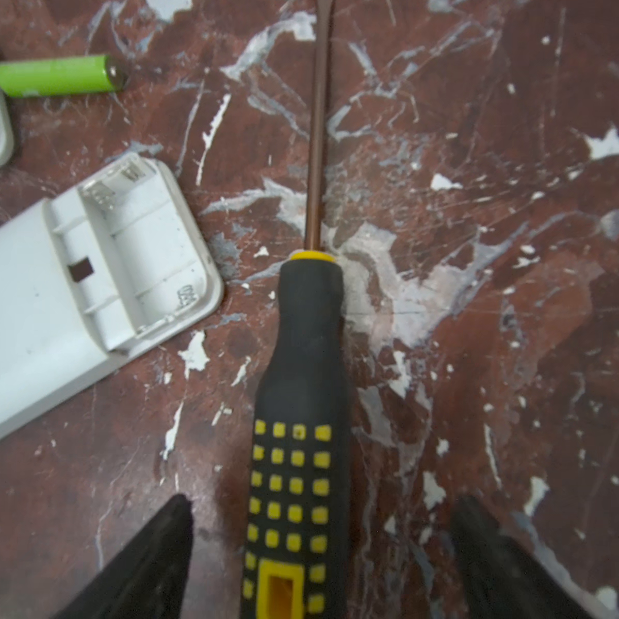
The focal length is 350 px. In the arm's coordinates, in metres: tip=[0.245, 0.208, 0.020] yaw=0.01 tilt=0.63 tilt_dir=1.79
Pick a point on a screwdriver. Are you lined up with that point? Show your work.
Screwdriver: at (299, 429)
Going straight down, the gripper lands at: (313, 511)
Gap right in the image ≈ -0.001 m
Gap up in the image ≈ 0.022 m
Image right, in the arm's axes = (cos(yaw), sin(yaw)) = (cos(0.01), sin(0.01)) = (1.000, 0.010)
Image up, in the arm's axes = (-sin(yaw), cos(yaw)) = (-0.010, 1.000)
Move = gap right * image right + gap up * image up = -0.001 * (1.000, 0.010) + 0.022 * (-0.010, 1.000) = (-0.001, 0.022) m
Goal = tip + move = (0.245, 0.208) + (-0.001, 0.022) = (0.244, 0.230) m
Distance to move = sqrt((-0.001)^2 + 0.022^2) = 0.022 m
Lined up (within 0.02 m)? 0.022 >= 0.02, so no
